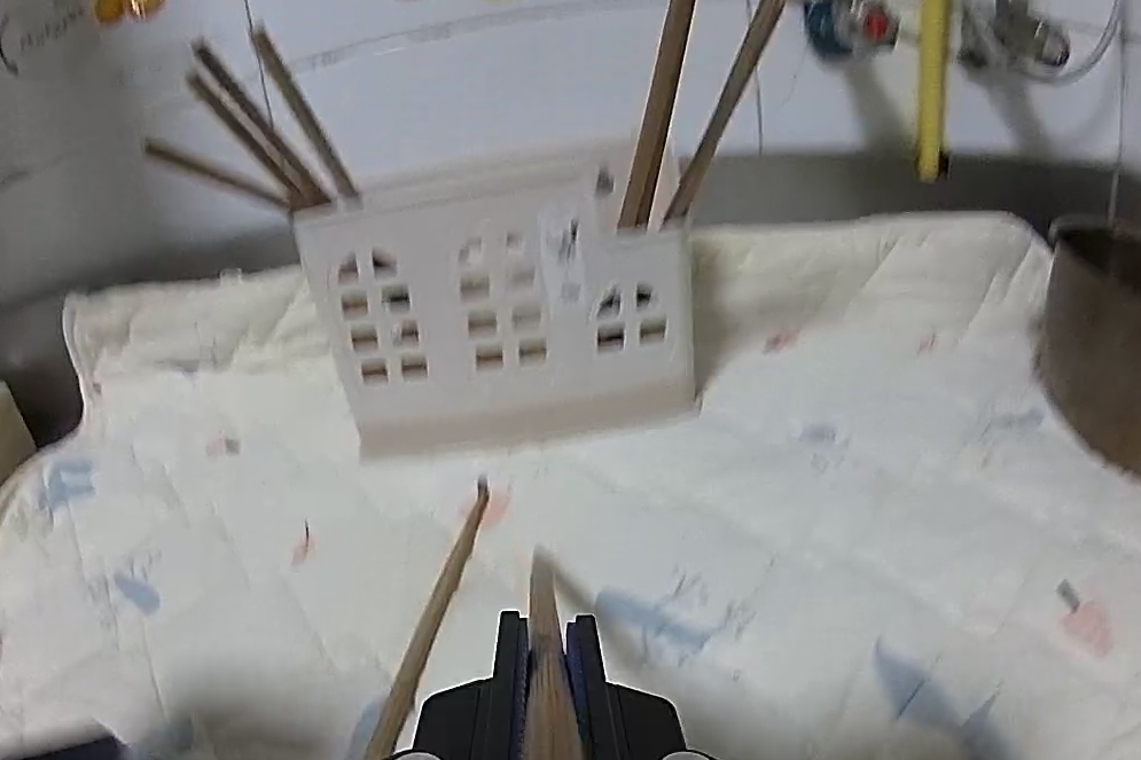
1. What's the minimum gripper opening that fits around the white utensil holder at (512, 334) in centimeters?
18.7 centimeters
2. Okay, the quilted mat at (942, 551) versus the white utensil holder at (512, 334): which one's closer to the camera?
The quilted mat
